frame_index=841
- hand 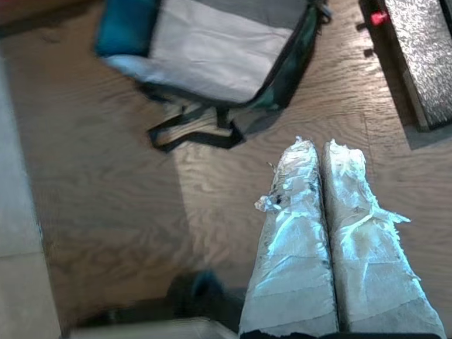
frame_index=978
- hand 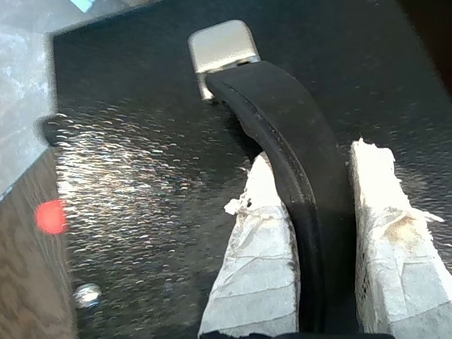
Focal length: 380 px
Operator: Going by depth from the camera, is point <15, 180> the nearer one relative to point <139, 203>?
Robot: No
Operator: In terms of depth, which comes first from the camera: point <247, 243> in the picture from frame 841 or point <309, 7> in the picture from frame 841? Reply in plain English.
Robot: The closer one is point <309, 7> in the picture from frame 841.
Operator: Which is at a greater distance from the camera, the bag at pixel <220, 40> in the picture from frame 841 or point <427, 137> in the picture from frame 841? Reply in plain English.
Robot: The bag at pixel <220, 40> in the picture from frame 841 is further.
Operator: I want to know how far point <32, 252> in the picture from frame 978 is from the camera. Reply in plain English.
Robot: It's roughly 635 mm from the lens.
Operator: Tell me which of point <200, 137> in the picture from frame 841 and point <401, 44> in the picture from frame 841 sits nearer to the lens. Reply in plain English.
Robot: Point <401, 44> in the picture from frame 841, I think.
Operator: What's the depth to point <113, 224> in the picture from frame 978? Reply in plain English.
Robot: Around 161 mm.
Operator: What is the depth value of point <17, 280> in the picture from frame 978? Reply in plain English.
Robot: The camera is 626 mm from point <17, 280> in the picture from frame 978.
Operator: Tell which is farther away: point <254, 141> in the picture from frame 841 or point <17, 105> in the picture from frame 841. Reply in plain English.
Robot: point <17, 105> in the picture from frame 841
